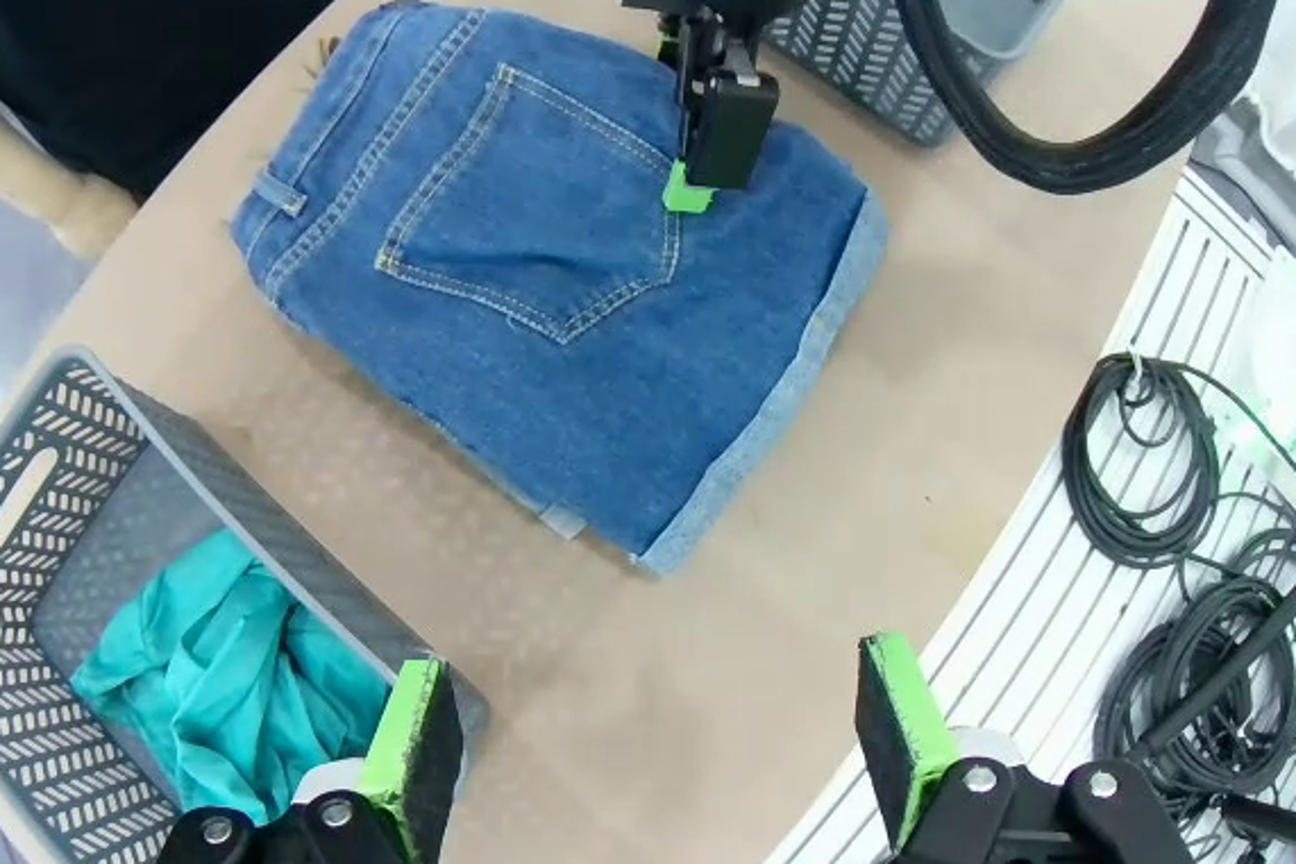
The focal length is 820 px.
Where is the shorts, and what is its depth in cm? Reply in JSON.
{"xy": [568, 248], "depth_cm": 39.0}
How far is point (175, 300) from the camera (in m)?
0.493
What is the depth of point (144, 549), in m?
0.454
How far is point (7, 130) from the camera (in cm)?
50.3
